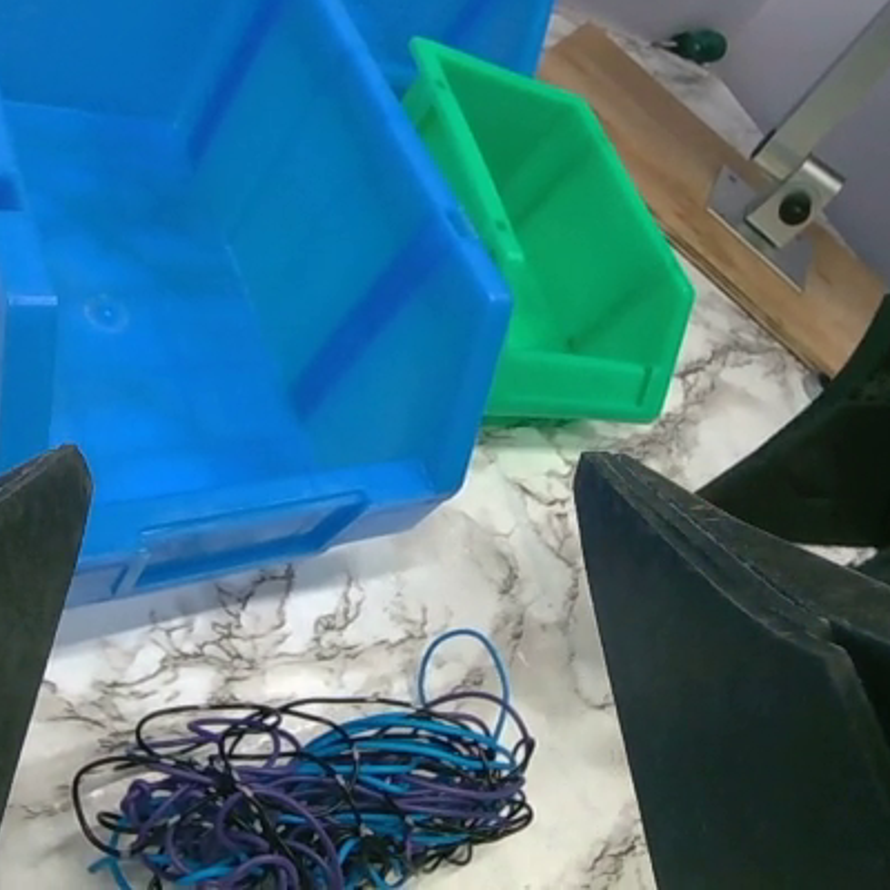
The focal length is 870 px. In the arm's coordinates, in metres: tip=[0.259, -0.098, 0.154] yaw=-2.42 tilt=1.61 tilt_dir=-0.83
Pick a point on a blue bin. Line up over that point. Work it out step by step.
Blue bin: pixel (192, 256)
Going straight down, the gripper lands at: (100, 735)
Gap right in the picture ≈ -0.004 m
Gap up in the picture ≈ 0.192 m
Picture right, in the arm's axes = (cos(yaw), sin(yaw)) = (cos(-2.42), sin(-2.42)) = (-0.751, -0.661)
Picture up, in the arm's axes = (-sin(yaw), cos(yaw)) = (0.661, -0.751)
Move = gap right · picture right + gap up · picture up = -0.004 · (-0.751, -0.661) + 0.192 · (0.661, -0.751) = (0.130, -0.142) m
New position = tip + move = (0.259, -0.098) + (0.130, -0.142) = (0.389, -0.240) m
Length of the move = √(0.130² + (-0.142)²) = 0.193 m
Lined up to begin with (within 0.02 m)? 0.193 ≥ 0.02, so no
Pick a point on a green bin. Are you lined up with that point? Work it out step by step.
Green bin: pixel (523, 150)
Going straight down, the gripper lands at: (100, 735)
Gap right in the picture ≈ 0.157 m
Gap up in the picture ≈ 0.336 m
Picture right, in the arm's axes = (cos(yaw), sin(yaw)) = (cos(-2.42), sin(-2.42)) = (-0.751, -0.661)
Picture up, in the arm's axes = (-sin(yaw), cos(yaw)) = (0.661, -0.751)
Move = gap right · picture right + gap up · picture up = 0.157 · (-0.751, -0.661) + 0.336 · (0.661, -0.751) = (0.104, -0.356) m
New position = tip + move = (0.259, -0.098) + (0.104, -0.356) = (0.363, -0.454) m
Length of the move = √(0.104² + (-0.356)²) = 0.371 m
Lined up (within 0.02 m)? 0.371 ≥ 0.02, so no
